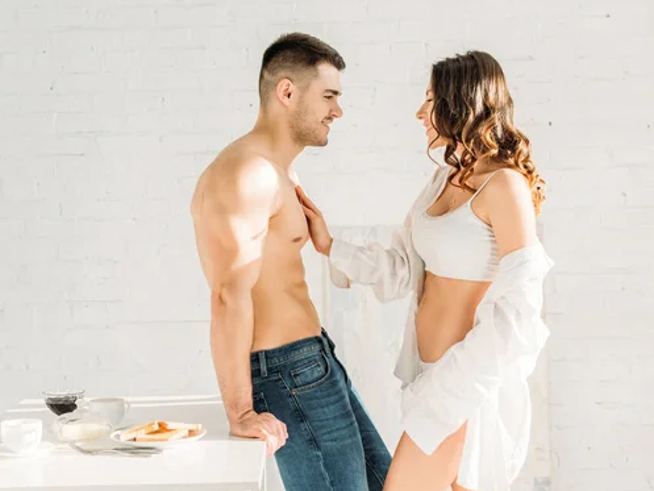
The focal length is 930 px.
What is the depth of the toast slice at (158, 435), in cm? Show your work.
Endpoints: (134, 440), (188, 433)
Real size ≈ 11.8 cm
Size in pixels = √((188 − 134)² + (440 − 433)²) = 54 px
Distance from the camera = focal length × real size / size in pixels = 930 × 11.8 / 54 = 203.2 cm
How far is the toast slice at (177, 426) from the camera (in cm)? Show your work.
Endpoints: (158, 424), (201, 428)
Real size ≈ 9.8 cm
Size in pixels = √((201 − 158)² + (428 − 424)²) = 43 px
Distance from the camera = focal length × real size / size in pixels = 930 × 9.8 / 43 = 212.0 cm
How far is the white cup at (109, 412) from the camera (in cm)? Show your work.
Endpoints: (85, 405), (129, 405)
Real size ≈ 10.4 cm
Size in pixels = 129 − 85 = 44 px
Distance from the camera = focal length × real size / size in pixels = 930 × 10.4 / 44 = 219.8 cm
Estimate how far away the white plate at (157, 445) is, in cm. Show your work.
Endpoints: (110, 437), (205, 435)
Real size ≈ 20.7 cm
Size in pixels = √((205 − 110)² + (437 − 435)²) = 95 px
Distance from the camera = focal length × real size / size in pixels = 930 × 20.7 / 95 = 202.6 cm
